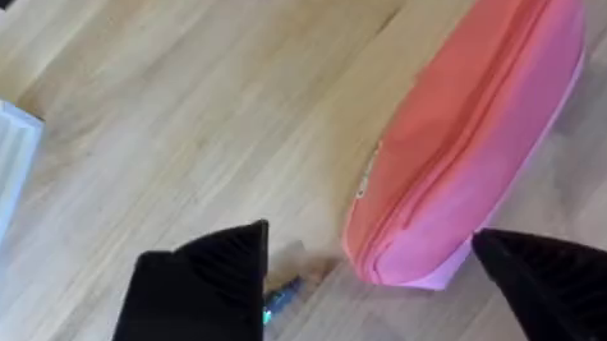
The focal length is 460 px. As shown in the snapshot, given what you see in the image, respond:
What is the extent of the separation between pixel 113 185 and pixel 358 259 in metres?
0.217

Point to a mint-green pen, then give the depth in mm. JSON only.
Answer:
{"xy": [281, 299], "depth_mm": 322}

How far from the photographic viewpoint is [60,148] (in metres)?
0.392

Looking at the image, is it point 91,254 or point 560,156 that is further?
point 91,254

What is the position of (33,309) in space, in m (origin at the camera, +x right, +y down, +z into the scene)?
(-0.216, 0.112, 0.352)

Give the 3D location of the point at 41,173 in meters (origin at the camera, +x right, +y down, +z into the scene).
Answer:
(-0.227, 0.002, 0.388)

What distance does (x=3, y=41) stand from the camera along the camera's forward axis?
438 mm

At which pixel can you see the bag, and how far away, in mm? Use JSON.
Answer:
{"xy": [476, 130], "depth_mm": 257}

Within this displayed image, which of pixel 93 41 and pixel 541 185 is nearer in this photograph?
pixel 541 185

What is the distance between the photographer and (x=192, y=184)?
365 millimetres

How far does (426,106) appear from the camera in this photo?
28.4 cm

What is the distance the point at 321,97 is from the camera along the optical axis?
1.221 ft

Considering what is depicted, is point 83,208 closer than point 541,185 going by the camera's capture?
No

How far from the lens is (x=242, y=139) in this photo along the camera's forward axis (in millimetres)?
370

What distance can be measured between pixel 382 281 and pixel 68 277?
0.248m

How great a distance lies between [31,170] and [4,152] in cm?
2.5

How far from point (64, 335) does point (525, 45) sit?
0.371 m

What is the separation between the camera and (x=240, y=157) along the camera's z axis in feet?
1.201

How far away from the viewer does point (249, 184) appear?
358mm
